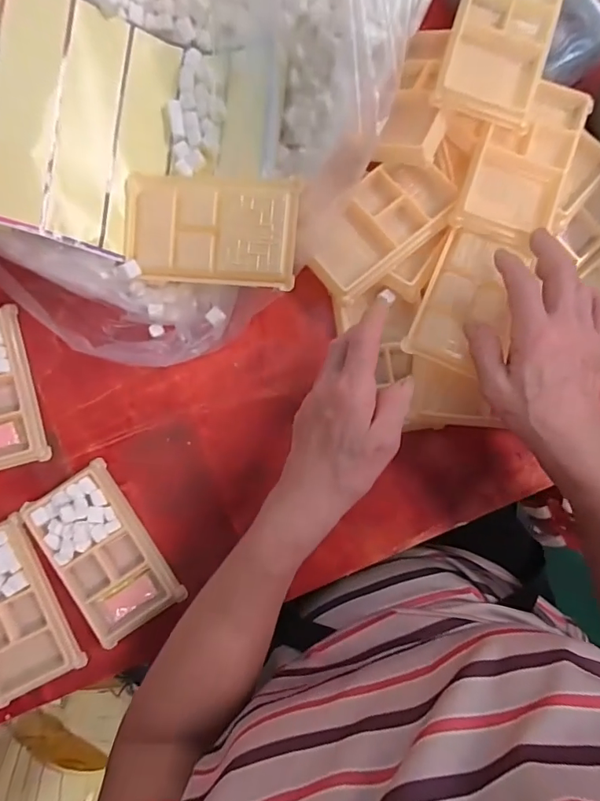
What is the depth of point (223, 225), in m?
0.362
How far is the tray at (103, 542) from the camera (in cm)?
39.5
